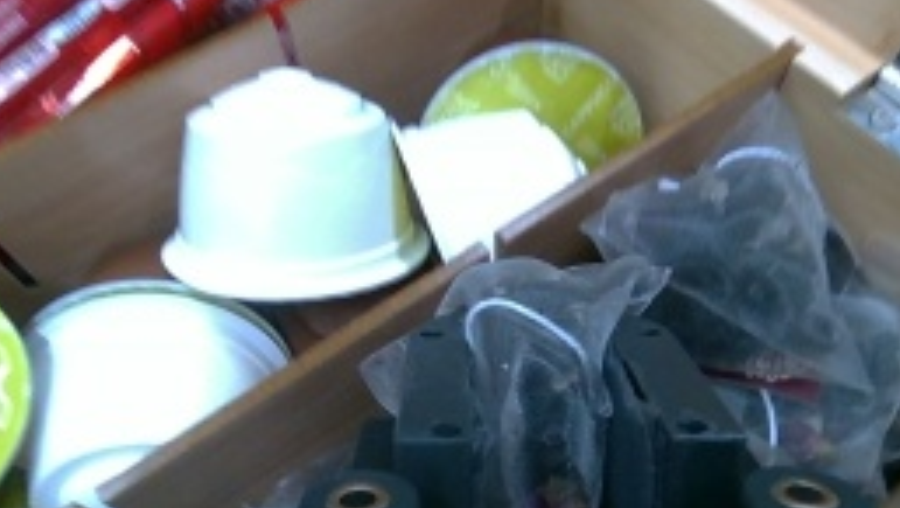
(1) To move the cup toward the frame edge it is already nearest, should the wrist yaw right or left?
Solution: right
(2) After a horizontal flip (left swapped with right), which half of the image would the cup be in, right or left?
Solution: right
